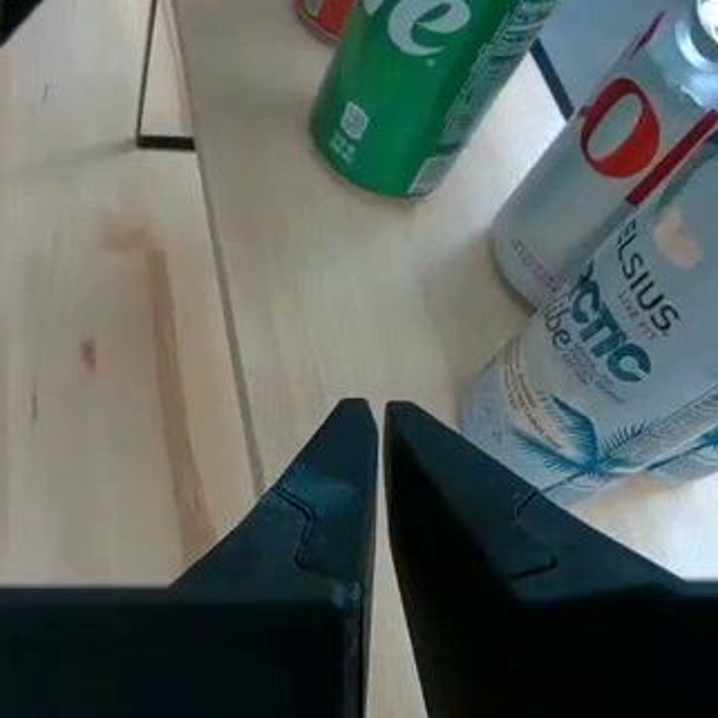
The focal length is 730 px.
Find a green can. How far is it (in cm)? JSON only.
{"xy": [455, 5], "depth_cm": 23.6}
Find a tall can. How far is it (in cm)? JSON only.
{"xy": [703, 52], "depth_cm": 21.0}
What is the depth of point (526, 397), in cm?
21.6
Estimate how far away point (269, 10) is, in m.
0.353
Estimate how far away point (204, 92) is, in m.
0.311
